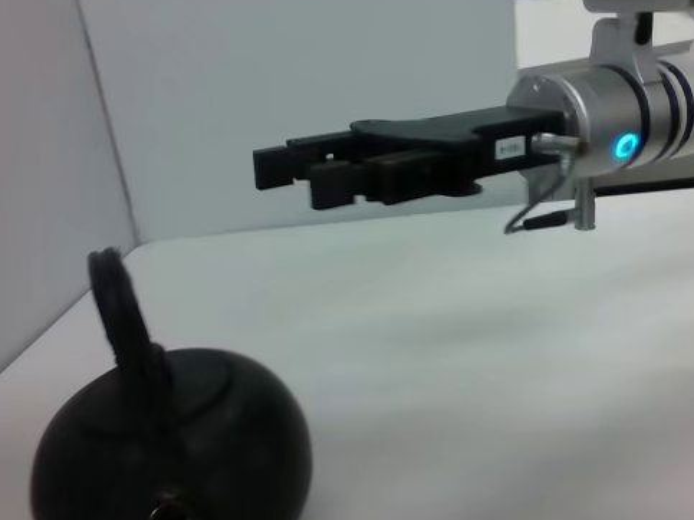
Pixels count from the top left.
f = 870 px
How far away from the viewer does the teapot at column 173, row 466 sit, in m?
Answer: 0.376 m
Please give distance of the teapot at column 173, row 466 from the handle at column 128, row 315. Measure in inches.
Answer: 2.7 in
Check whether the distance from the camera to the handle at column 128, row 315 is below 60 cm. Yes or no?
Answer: yes
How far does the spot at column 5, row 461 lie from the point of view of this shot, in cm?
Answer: 54.2 cm
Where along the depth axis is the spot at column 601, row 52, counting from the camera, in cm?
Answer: 43.1 cm
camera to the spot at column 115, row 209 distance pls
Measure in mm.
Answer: 865 mm
